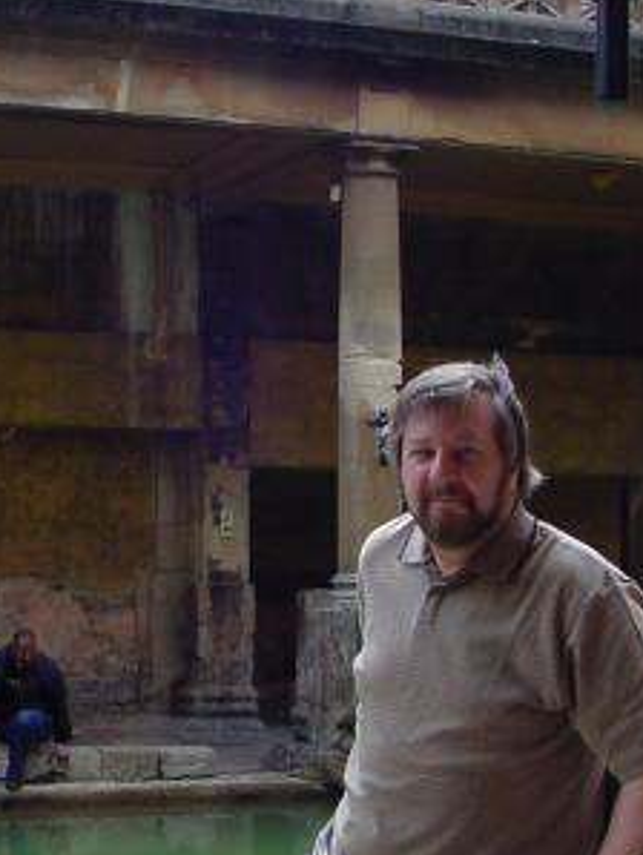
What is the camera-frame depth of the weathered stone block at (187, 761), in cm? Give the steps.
Edge pixels: (159, 763), (216, 763)
Real size across the line of sight ≈ 38.0 cm
Size in pixels = 216 - 159 = 57 px
Focal length ≈ 1990 px
Distance from the camera = focal length * real size / size in pixels = 1990 * 38.0 / 57 = 1326.7 cm
